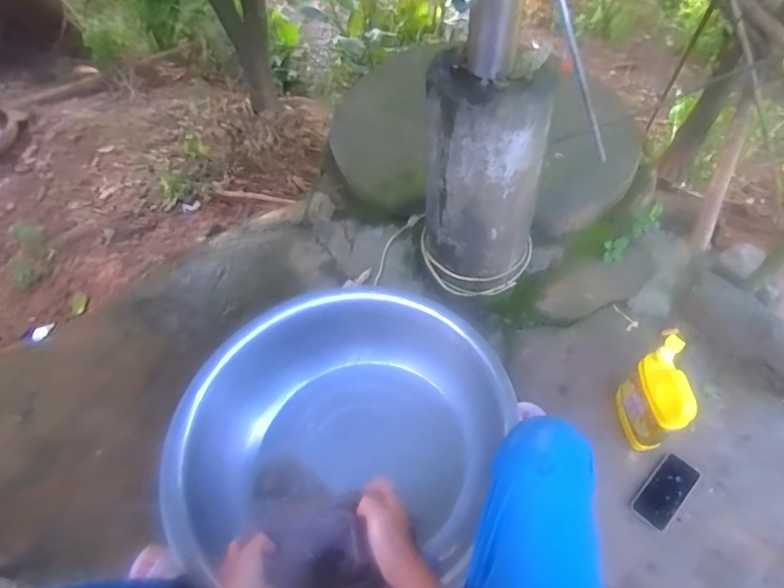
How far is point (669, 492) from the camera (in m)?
0.934
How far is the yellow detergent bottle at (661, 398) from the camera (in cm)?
91.9
